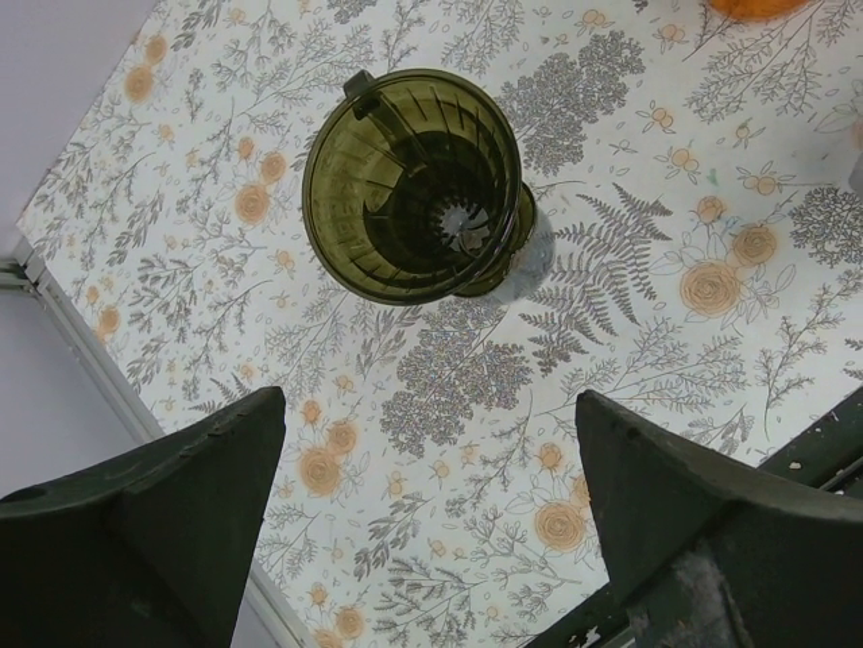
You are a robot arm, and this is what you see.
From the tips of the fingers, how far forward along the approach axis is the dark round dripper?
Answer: Projected onto the approach axis, the distance from the fingertips to the dark round dripper comes to 16.7 cm.
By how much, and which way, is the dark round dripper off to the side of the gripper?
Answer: For the fingers to line up with the dark round dripper, the hand should shift 0.6 cm to the left.
